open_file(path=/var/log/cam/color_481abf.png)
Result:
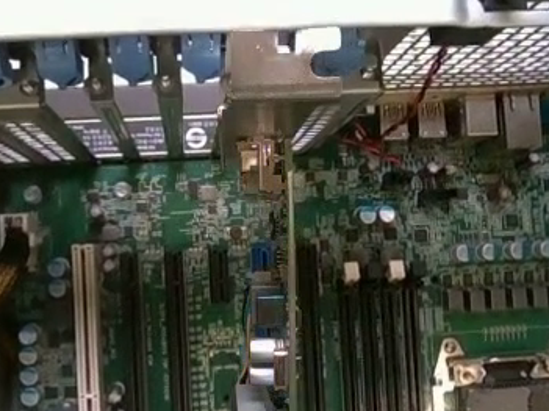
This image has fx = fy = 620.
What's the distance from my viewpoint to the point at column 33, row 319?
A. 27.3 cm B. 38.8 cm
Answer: A
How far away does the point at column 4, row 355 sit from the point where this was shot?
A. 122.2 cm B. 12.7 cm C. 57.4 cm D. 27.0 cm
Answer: D
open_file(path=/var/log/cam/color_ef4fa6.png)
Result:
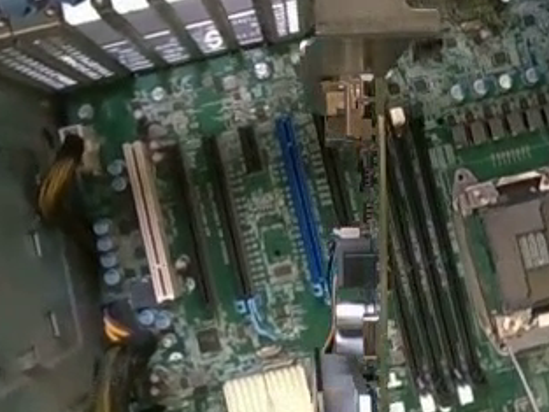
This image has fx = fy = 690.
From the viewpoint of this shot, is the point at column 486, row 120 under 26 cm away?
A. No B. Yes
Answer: A
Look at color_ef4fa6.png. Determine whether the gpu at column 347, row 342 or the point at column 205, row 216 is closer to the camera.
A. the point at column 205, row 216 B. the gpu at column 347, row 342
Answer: B
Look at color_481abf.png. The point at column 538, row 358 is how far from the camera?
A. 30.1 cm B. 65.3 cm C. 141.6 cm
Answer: A
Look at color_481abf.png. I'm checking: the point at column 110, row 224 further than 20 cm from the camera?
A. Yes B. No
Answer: A
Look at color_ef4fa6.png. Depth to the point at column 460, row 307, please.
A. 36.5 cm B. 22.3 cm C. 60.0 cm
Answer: A
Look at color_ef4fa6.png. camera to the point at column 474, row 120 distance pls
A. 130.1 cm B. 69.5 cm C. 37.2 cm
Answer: C
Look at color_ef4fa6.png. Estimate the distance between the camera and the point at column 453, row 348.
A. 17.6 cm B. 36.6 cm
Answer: B
